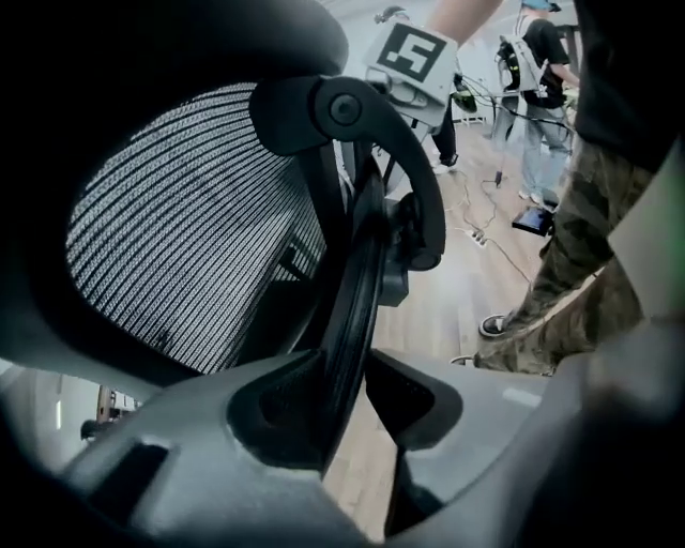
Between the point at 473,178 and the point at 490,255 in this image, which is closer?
the point at 490,255

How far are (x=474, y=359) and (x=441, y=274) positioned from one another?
0.532m

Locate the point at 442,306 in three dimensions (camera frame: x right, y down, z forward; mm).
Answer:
(582, 202, 841)

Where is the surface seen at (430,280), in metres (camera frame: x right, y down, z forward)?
(0.563, 0.057, 0.953)

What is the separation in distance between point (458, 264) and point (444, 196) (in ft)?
2.520

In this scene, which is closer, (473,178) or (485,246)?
(485,246)

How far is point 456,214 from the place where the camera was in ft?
3.666

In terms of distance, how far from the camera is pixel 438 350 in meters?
0.731

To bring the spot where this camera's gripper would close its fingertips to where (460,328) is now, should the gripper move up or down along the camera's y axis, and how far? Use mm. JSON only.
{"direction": "down", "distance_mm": 251}

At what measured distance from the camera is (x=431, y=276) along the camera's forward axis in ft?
3.165

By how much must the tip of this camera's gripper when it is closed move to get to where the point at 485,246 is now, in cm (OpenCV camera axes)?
(97.3, -22.7, 78.0)

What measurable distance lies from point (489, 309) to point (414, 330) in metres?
0.449

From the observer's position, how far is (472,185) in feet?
3.978

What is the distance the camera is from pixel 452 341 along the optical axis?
72.0cm

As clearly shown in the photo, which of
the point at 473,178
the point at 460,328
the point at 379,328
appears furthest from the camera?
the point at 473,178

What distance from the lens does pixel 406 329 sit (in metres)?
0.869

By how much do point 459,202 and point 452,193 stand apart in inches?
6.62

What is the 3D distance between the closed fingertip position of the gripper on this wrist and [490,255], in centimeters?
123.3

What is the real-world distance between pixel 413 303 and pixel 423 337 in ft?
0.703

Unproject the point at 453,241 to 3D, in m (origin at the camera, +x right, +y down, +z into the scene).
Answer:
(0.796, -0.220, 1.019)

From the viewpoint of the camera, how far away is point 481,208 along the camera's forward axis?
1.048 meters

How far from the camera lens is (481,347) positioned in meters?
0.636

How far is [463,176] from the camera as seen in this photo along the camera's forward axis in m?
1.324

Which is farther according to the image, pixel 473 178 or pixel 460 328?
pixel 473 178

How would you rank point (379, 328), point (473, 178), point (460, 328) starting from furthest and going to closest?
point (473, 178), point (379, 328), point (460, 328)

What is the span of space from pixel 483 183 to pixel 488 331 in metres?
1.437
